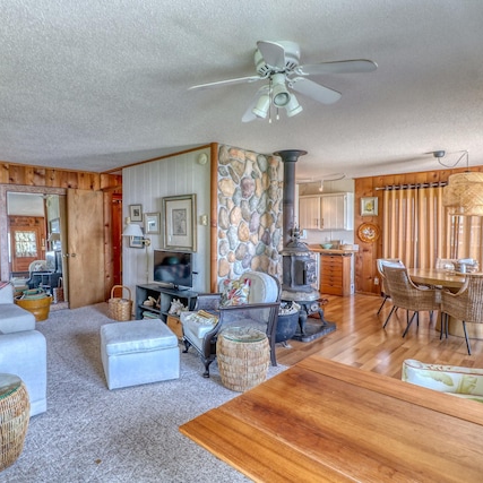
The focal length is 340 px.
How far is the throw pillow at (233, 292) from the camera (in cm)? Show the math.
Endpoints: (220, 293), (249, 293)
Real span: about 29.7 cm
Span in the image = 249 - 220 = 29 px
Depth = focal length * real span / span in the image = 340 * 29.7 / 29 = 348.2 cm
